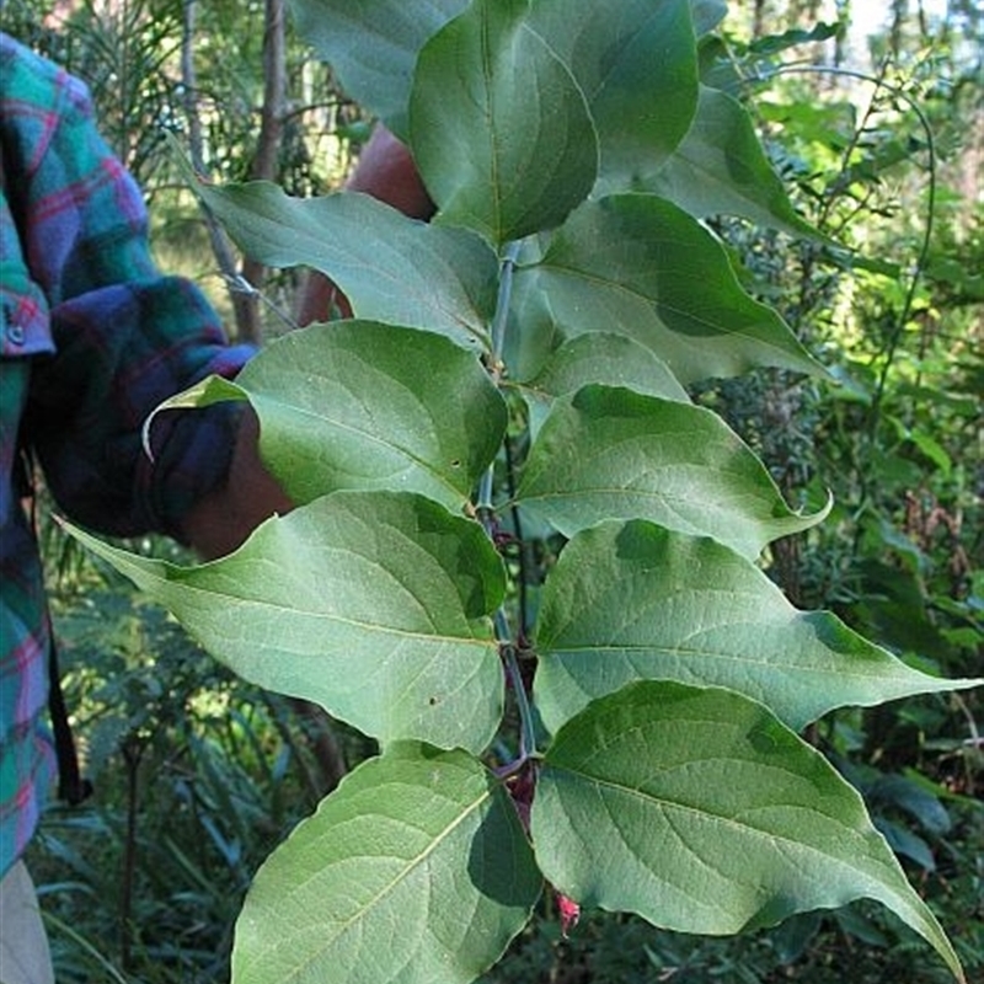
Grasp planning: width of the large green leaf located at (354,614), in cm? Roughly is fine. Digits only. 8
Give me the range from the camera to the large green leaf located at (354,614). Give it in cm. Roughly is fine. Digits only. 80
